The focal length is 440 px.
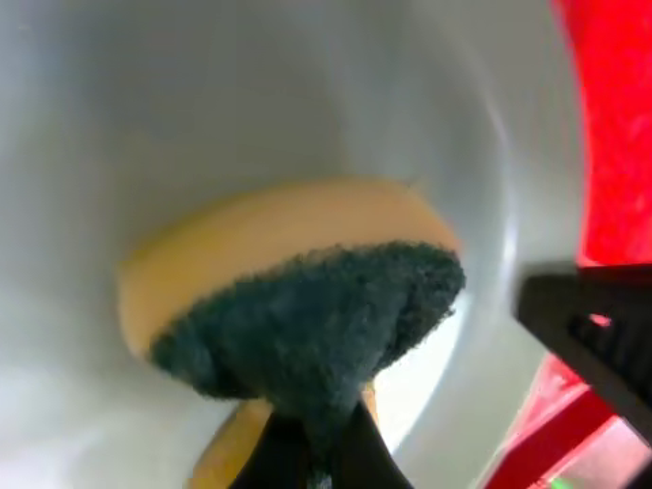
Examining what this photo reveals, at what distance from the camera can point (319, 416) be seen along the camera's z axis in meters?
0.071

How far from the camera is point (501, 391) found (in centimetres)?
15.0

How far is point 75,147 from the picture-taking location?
69mm

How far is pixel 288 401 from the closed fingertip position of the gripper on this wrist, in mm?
26

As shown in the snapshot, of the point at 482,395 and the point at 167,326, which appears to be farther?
the point at 482,395

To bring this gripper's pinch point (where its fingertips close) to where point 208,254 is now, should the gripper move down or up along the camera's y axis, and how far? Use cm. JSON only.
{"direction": "up", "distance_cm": 3.2}

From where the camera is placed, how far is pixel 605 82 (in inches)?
5.65

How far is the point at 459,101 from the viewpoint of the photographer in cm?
10.6

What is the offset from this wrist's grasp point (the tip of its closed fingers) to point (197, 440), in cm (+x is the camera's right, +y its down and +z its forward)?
(-2.8, 1.1, 0.5)

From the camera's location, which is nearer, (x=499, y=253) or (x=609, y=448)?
(x=499, y=253)

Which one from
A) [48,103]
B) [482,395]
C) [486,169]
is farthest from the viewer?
[482,395]

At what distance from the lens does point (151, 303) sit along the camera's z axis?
0.253ft

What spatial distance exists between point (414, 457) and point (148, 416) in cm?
9.8

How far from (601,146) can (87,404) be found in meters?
0.172

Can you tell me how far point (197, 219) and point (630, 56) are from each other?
0.153 meters

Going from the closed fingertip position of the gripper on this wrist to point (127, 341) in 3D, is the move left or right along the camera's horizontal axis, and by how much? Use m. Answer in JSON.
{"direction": "left", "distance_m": 0.037}

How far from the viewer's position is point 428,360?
0.141 m

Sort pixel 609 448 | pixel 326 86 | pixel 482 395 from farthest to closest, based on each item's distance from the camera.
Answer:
pixel 609 448 > pixel 482 395 > pixel 326 86

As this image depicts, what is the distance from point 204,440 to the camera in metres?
0.101

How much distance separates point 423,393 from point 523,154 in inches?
3.20

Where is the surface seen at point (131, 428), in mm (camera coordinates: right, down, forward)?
(-41, 38, 91)

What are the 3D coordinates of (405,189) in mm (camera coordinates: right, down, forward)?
(19, -13, 108)

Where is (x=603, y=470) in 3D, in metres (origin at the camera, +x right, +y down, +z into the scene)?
(0.186, 0.152, 0.293)

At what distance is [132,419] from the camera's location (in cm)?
9.1

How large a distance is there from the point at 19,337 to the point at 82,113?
1.56 inches

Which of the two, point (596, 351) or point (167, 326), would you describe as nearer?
point (167, 326)

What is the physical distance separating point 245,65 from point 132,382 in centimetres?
6.5
